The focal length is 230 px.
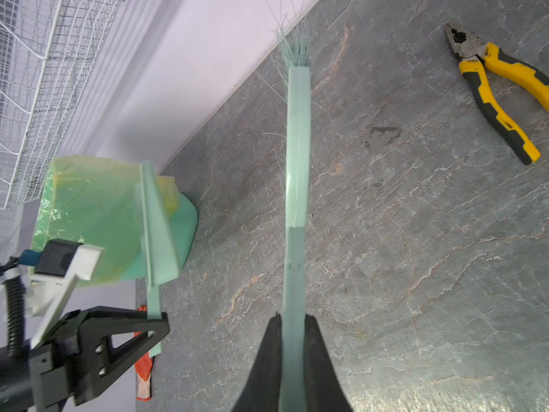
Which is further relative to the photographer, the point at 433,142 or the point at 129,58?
the point at 129,58

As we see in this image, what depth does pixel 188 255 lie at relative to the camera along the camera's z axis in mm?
610

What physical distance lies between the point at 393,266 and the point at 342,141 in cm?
18.1

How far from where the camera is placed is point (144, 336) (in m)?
0.28

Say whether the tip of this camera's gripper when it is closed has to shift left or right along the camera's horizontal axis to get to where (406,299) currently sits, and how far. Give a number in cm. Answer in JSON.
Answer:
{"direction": "right", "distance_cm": 15.1}

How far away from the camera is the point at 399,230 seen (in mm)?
279

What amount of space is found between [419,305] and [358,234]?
103 mm

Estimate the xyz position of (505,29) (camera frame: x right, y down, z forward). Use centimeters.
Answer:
(25.1, -17.9, 22.6)

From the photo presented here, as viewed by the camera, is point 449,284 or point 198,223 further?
point 198,223

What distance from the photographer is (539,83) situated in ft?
0.64

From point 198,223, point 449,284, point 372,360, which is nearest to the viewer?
point 449,284

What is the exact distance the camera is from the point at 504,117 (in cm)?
20.9

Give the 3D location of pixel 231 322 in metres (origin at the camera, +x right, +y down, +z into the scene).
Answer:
(-0.082, 0.214, 0.470)

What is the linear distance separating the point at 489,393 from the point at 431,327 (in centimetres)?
6.4

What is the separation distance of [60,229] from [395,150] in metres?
0.51

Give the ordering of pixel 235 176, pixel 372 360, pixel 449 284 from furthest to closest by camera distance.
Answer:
pixel 235 176
pixel 372 360
pixel 449 284

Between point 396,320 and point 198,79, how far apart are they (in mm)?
589

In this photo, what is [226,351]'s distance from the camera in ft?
1.54

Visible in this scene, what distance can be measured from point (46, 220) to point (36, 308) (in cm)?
21.3

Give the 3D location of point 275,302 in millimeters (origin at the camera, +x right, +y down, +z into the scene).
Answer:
(4, 153, 400)

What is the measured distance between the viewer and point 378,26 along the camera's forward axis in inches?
12.85

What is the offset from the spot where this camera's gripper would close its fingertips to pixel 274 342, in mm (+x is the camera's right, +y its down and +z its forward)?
(-6, -5, -17)

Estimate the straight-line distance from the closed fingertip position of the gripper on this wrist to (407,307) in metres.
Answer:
0.24

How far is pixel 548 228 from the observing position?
0.635ft

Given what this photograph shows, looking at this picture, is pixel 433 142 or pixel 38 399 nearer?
pixel 38 399

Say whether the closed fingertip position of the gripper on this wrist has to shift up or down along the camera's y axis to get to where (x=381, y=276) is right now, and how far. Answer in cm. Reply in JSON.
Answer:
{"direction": "down", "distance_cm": 3.6}

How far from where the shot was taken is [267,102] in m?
0.48
